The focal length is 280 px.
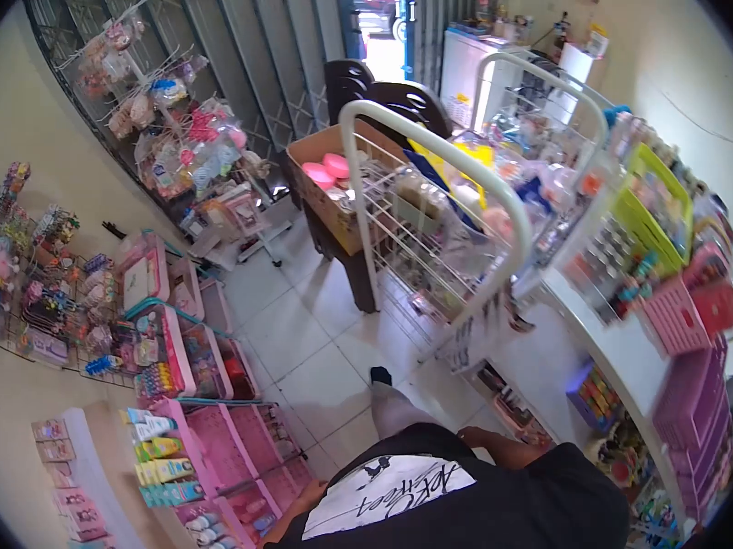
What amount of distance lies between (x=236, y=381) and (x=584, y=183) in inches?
61.78

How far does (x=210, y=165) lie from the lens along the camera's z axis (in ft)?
2.502

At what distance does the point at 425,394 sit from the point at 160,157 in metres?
1.533

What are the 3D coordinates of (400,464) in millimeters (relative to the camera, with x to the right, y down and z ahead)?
(55, 291, 359)

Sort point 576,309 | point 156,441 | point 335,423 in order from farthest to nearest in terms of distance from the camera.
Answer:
point 335,423 → point 156,441 → point 576,309

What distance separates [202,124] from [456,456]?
3.903 ft

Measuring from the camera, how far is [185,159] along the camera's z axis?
0.687m

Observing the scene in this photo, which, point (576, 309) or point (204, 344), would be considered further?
point (204, 344)

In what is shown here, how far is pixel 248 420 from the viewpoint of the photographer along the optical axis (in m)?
1.009

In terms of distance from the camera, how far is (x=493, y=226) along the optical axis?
0.374 metres

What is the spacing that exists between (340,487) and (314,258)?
145.5 centimetres

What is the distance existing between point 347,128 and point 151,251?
101.2cm

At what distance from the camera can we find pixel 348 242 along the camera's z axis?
91.9cm

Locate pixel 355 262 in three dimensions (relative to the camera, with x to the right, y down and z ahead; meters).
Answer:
(-0.041, -0.041, 1.019)

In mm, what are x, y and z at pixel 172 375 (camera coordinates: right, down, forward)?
(-654, 352, 749)

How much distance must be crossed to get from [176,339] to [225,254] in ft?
2.787

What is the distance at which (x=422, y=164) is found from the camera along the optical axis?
0.419 m

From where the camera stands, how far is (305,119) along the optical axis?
1.493m

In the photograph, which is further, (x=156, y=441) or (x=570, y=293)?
(x=156, y=441)

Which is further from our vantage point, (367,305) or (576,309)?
(367,305)

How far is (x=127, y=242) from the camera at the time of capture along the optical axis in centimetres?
88.1

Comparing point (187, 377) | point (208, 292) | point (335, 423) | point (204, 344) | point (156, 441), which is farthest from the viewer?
point (208, 292)

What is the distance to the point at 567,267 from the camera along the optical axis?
378 mm
